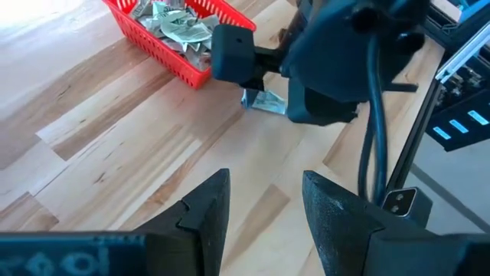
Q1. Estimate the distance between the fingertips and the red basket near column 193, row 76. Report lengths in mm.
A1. 216 millimeters from the fingertips.

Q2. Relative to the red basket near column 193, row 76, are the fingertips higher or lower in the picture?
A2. In the picture, the fingertips appear lower than the red basket near column 193, row 76.

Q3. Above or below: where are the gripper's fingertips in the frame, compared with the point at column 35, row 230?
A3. The gripper's fingertips appear above the point at column 35, row 230 in the frame.

